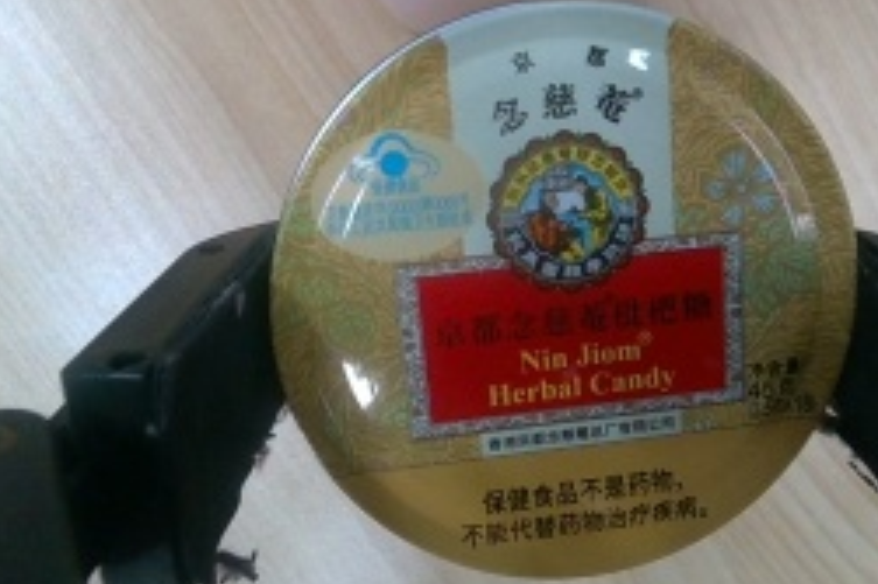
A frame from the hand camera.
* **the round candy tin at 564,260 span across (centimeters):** 6
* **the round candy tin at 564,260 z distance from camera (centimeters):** 8
